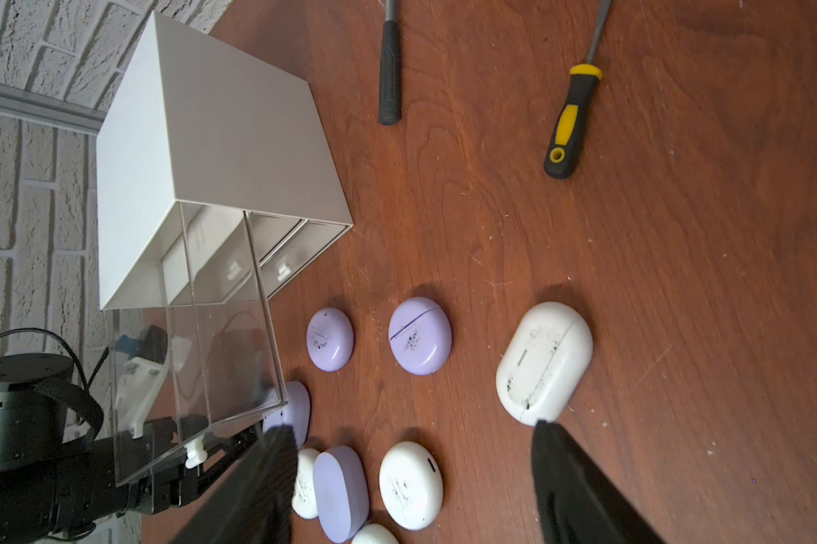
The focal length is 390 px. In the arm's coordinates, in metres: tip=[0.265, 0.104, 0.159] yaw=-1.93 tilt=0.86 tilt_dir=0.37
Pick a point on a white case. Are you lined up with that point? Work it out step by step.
White case: pixel (542, 361)
Spot straight below the gripper: (576, 364)
Error right in the image ≈ -0.016 m
Error up in the image ≈ -0.001 m
Image right, in the arm's axes = (cos(yaw), sin(yaw)) = (cos(-1.93), sin(-1.93)) = (-0.352, -0.936)
Image up, in the arm's axes = (-sin(yaw), cos(yaw)) = (0.936, -0.352)
Move = error right × image right + error up × image up = -0.016 × (-0.352, -0.936) + (-0.001) × (0.936, -0.352) = (0.005, 0.015) m
New position = tip + move = (0.265, 0.104) + (0.005, 0.015) = (0.270, 0.119) m
Distance to move = √(0.005² + 0.015²) = 0.016 m
Lined up (within 0.02 m)? 0.016 < 0.02, so yes
